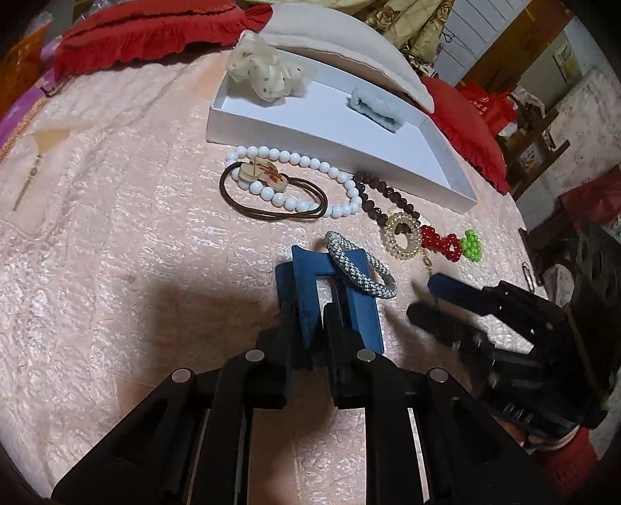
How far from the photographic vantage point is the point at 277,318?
0.440 feet

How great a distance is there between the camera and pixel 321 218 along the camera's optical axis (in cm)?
17.9

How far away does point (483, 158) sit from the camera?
0.434 meters

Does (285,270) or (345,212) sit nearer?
(285,270)

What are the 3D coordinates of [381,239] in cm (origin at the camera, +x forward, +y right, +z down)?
(19.5, 6.2, -1.3)

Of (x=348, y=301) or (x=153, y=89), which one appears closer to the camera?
(x=348, y=301)

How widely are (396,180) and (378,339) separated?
171 millimetres

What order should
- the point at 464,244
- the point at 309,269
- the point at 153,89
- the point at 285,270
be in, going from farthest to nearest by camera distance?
the point at 464,244 > the point at 153,89 > the point at 285,270 > the point at 309,269

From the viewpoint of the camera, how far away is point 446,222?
0.841 feet

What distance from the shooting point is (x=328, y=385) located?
4.99 inches

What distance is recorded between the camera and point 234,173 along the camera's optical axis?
0.161 meters

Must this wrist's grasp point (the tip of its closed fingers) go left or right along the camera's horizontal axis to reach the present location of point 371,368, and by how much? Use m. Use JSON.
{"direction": "right", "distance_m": 0.021}

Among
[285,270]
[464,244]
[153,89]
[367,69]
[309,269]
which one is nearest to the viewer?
[309,269]

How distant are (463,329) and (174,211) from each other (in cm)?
18.9

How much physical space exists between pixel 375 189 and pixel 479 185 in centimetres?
34.9

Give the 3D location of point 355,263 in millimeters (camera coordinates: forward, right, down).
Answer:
(129, 26, 5)

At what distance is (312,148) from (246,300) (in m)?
0.133

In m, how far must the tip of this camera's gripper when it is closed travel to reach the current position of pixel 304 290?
0.023

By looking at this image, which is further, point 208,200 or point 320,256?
point 208,200

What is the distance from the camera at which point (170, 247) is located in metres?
0.125

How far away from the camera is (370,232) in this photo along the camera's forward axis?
194mm

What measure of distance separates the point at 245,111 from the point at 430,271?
0.777 ft

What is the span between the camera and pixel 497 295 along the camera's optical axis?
133mm

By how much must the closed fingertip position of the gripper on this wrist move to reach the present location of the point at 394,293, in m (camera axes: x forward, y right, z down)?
(0.005, 0.052, -0.011)

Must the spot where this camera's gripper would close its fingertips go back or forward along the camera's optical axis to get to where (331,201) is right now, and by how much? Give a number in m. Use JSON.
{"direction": "forward", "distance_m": 0.060}

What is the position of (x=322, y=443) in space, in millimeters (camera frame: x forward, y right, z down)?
(108, 9, 111)

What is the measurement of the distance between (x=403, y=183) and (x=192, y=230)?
0.206m
